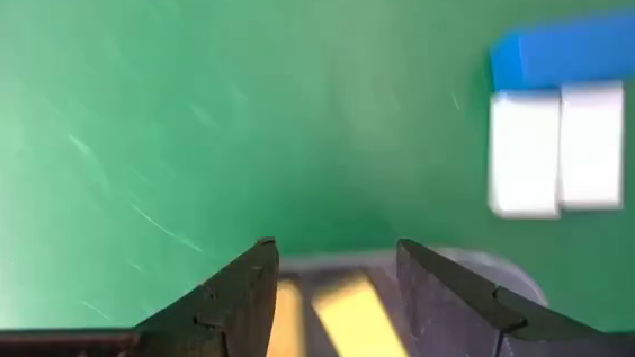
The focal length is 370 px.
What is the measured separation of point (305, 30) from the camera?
208 mm

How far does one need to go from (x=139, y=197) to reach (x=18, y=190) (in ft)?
0.25

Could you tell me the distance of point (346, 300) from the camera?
181 millimetres

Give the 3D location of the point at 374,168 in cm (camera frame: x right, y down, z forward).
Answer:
(3.2, -0.6, 21.0)

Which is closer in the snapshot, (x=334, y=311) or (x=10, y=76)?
(x=334, y=311)

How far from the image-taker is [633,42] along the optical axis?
0.564ft

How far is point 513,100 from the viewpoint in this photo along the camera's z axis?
0.628ft

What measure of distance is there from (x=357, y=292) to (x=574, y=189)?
0.13 m

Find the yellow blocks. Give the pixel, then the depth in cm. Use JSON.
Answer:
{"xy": [357, 324], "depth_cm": 18.1}

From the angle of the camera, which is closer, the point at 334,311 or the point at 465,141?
the point at 334,311

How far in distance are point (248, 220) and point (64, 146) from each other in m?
0.12

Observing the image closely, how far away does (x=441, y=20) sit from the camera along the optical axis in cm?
20.7

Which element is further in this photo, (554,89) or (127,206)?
(127,206)

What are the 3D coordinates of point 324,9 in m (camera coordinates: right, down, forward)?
(0.004, -0.095, 0.208)

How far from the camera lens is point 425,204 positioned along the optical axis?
21.0 cm

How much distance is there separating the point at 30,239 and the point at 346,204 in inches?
7.67

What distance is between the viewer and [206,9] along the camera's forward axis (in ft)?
0.69

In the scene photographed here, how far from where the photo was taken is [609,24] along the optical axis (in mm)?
171
